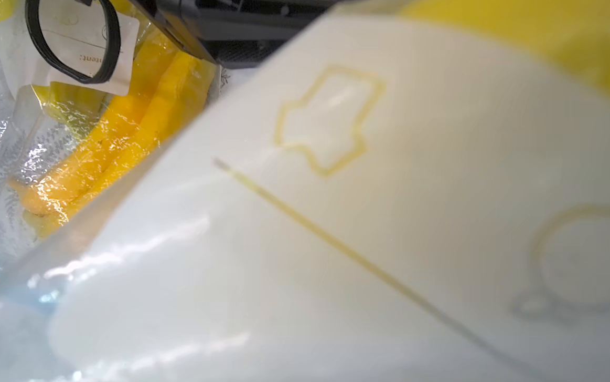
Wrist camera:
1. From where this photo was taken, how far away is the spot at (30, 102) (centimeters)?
The range from the camera to the spot at (30, 102) is 22.7 centimeters.
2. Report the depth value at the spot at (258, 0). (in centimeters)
The spot at (258, 0) appears at a camera distance of 12.9 centimeters.
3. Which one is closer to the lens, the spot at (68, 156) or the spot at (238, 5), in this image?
Comparing how far the spot at (68, 156) and the spot at (238, 5) are from the camera, the nearer is the spot at (238, 5).
